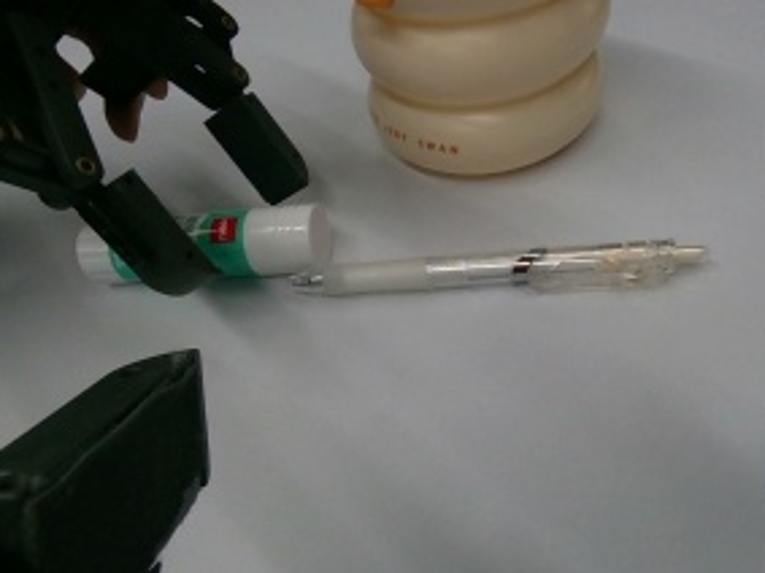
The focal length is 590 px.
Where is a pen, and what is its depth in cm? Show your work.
Pixel: (628, 263)
Edges: (301, 290), (700, 258)
Size in the image = sqrt((700 - 301)^2 + (290 - 258)^2) = 400 px
Actual size ≈ 14.0 cm
Depth = focal length * actual size / size in the image = 590 * 14.0 / 400 = 20.6 cm
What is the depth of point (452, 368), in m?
0.189
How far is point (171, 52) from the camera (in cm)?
19.9
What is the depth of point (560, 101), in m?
0.225
